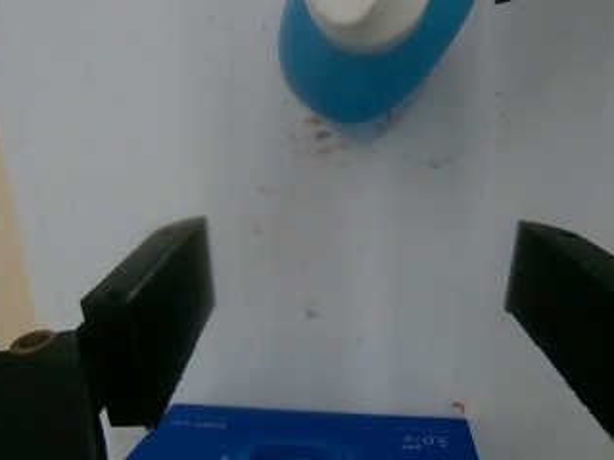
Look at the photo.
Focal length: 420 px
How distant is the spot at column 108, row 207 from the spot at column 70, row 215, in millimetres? 36 mm
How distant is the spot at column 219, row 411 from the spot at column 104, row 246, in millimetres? 165 mm
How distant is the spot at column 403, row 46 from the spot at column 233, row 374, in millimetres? 297 mm
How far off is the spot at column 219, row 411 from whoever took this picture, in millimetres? 344 mm
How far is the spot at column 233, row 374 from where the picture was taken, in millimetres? 344 mm
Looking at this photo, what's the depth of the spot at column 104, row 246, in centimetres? 34.2 cm
